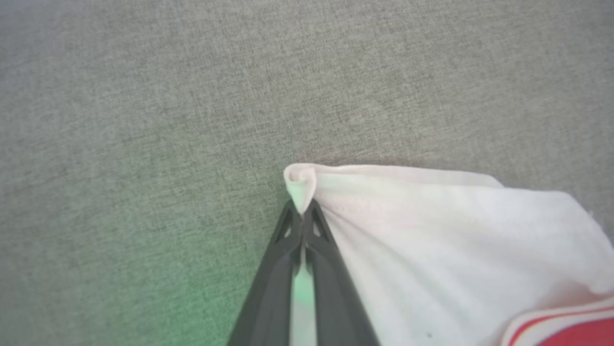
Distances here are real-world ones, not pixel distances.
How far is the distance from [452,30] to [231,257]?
15.2 centimetres

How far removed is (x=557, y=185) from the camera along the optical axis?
0.118m

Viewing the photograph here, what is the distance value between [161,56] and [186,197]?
0.208 feet

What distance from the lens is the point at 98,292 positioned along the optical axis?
98 mm

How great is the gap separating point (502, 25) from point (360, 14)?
0.255 feet

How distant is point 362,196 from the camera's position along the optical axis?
0.098 metres

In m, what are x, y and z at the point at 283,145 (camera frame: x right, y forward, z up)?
(-0.010, 0.109, 0.010)

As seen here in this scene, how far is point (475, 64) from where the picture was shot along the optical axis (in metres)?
0.117

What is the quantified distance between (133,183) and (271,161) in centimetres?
5.9

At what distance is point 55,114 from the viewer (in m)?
0.099

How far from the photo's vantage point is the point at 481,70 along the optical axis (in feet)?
0.384

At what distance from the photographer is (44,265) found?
3.75 inches

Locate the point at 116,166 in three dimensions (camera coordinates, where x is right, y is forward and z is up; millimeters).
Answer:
(-81, 100, 0)

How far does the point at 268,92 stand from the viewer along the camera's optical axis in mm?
109

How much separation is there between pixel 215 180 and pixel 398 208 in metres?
0.079

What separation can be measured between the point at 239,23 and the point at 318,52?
0.039 metres

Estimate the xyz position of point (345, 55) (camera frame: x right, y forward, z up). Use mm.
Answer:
(19, 113, 54)

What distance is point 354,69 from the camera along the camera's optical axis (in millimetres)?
113
